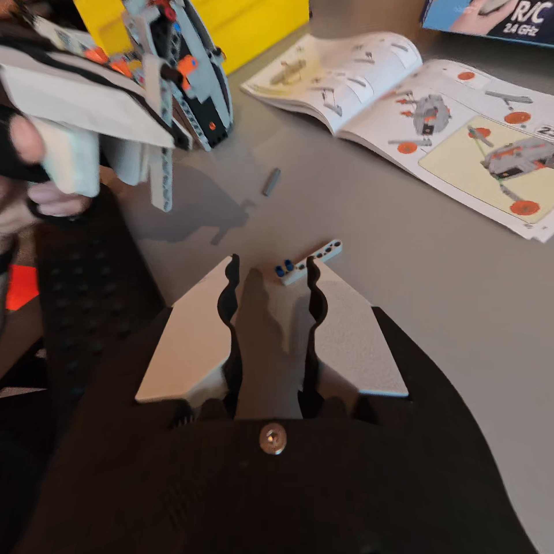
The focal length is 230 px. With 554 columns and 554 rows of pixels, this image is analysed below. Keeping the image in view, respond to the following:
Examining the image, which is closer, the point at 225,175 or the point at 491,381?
the point at 491,381

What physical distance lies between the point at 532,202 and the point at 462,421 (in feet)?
0.601

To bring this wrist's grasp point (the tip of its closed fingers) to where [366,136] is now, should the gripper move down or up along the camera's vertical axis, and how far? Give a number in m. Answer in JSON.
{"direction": "up", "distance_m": 0.112}

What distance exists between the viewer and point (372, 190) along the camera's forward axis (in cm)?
19.6

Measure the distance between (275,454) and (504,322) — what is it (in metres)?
0.159

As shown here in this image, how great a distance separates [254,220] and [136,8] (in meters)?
0.193

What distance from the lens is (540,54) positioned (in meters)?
0.209

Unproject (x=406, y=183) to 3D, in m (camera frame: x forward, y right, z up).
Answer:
(0.191, 0.106, 0.077)

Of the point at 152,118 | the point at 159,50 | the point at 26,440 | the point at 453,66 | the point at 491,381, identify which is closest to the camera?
the point at 152,118

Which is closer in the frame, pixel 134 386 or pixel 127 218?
pixel 134 386

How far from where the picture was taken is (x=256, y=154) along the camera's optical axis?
25.4 cm

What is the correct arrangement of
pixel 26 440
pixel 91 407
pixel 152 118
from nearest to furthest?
pixel 91 407, pixel 152 118, pixel 26 440

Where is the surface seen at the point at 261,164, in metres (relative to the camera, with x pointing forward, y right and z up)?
(0.245, -0.017, 0.118)

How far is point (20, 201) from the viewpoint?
16.9 cm

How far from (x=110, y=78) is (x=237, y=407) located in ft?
0.668

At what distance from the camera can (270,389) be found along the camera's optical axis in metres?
0.152

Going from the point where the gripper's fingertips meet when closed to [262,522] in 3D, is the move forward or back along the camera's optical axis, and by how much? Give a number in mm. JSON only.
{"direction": "back", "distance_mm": 114}

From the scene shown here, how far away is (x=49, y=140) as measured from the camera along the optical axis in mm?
115

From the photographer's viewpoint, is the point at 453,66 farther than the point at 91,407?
Yes

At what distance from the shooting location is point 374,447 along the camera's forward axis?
0.160ft

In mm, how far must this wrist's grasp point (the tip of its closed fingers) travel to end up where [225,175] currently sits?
149

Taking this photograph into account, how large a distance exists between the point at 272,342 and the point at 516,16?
0.325 m

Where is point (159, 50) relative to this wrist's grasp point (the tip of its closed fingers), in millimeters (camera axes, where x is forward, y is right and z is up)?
(44, -98, 179)

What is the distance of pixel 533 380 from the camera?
0.401 feet

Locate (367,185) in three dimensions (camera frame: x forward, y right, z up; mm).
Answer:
(200, 77, 78)

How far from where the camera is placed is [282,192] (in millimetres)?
221

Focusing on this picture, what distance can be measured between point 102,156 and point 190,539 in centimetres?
20.2
